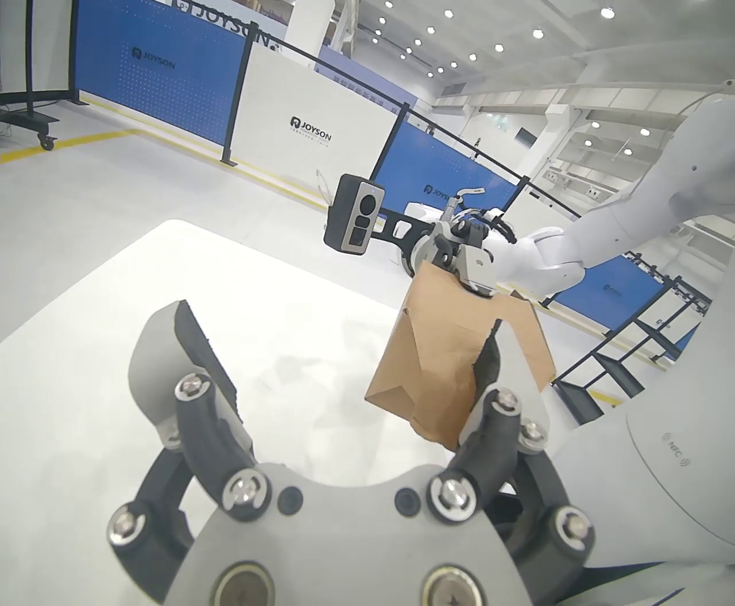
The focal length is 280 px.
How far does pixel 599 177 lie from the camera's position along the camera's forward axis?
4.375m

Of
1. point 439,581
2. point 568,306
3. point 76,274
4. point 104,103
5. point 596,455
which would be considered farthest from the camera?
point 568,306

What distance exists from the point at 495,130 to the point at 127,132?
17.826 feet

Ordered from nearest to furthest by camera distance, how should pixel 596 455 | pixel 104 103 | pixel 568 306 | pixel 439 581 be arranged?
pixel 439 581 < pixel 596 455 < pixel 104 103 < pixel 568 306

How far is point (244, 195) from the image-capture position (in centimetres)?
227.5

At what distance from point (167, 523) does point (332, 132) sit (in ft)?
9.790

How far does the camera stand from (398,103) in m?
2.408

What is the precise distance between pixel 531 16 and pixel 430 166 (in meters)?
3.243

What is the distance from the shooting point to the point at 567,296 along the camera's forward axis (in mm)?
3615

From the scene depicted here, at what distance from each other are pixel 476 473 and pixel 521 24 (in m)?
6.013

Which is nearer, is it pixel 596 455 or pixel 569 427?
pixel 596 455

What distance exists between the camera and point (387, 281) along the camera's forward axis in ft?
7.298

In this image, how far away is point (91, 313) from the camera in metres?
0.341

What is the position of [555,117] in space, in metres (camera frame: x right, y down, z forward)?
(3.048, -2.837, 3.856)

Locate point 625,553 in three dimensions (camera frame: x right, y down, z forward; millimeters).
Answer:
(347, 311, 299)

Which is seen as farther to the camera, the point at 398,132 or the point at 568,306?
the point at 568,306

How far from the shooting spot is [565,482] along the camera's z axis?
406mm

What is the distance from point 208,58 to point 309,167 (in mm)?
1189

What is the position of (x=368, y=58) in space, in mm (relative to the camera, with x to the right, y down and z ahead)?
(326, -4737, 4996)

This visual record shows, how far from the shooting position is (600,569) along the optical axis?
0.329m

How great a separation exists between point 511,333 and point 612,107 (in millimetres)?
5644

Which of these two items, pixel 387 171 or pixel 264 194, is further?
pixel 387 171

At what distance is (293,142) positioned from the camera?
101.64 inches
